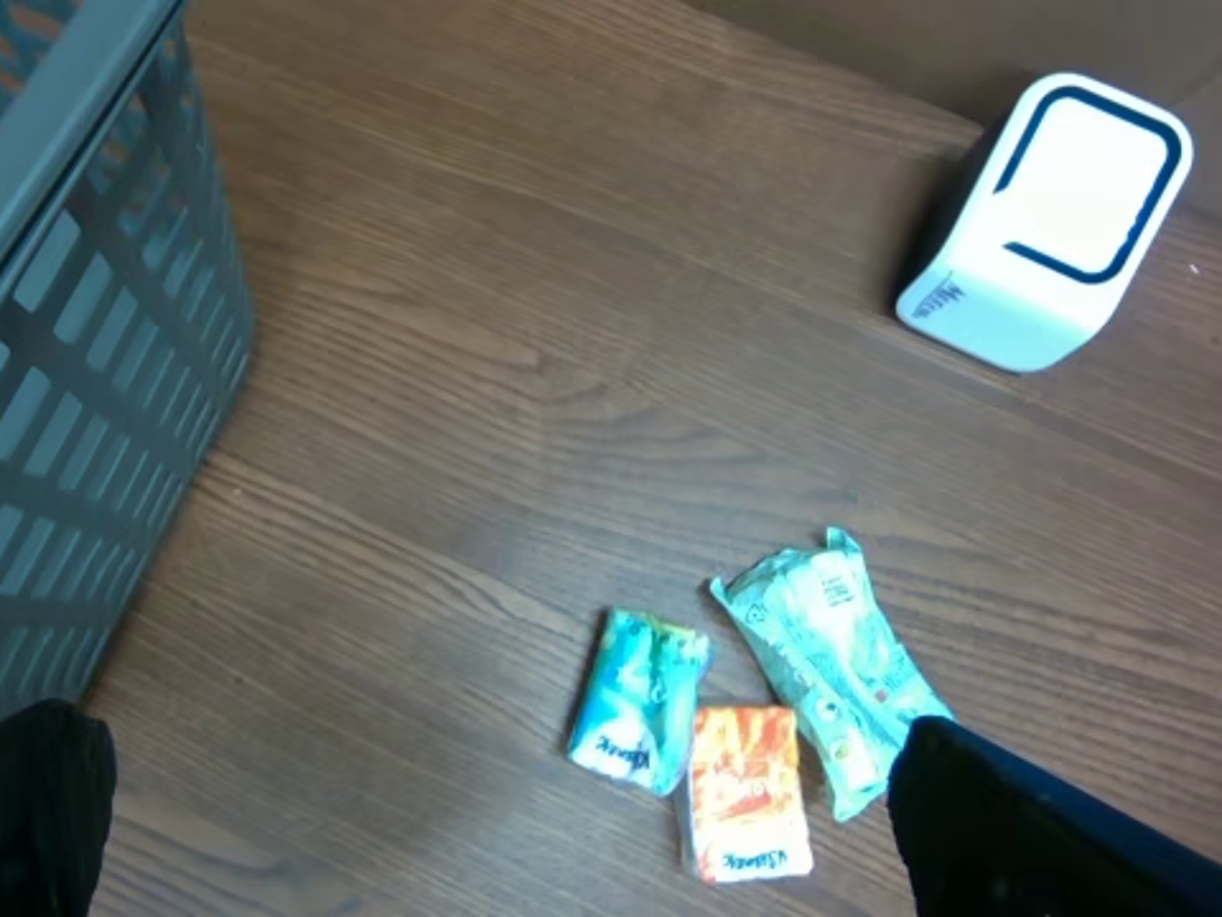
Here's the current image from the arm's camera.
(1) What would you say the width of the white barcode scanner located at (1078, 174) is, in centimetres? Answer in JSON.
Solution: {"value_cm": 9.3}
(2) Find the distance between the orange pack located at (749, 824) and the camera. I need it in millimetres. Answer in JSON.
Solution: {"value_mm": 374}
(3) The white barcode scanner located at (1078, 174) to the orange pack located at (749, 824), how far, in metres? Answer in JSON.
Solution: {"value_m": 0.356}
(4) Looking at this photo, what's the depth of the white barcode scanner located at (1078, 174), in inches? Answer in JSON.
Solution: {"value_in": 16.1}
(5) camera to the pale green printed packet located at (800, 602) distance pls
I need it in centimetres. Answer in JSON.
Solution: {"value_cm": 40.5}
